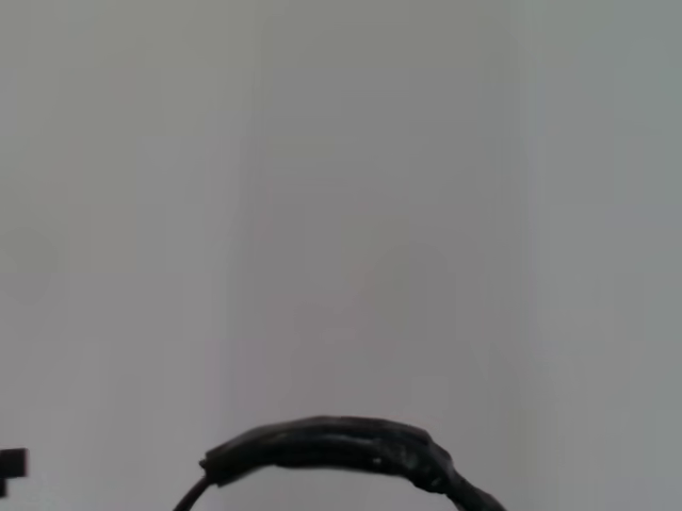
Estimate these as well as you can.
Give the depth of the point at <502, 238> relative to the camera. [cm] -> Approximately 36.1 centimetres.
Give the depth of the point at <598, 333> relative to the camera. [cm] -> Approximately 34.6 centimetres.
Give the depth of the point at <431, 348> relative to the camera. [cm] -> Approximately 36.7 centimetres.
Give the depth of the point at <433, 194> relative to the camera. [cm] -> Approximately 37.1 centimetres.
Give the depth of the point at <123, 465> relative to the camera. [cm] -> Approximately 41.0 centimetres.
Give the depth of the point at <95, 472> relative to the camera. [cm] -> Approximately 41.5 centimetres.
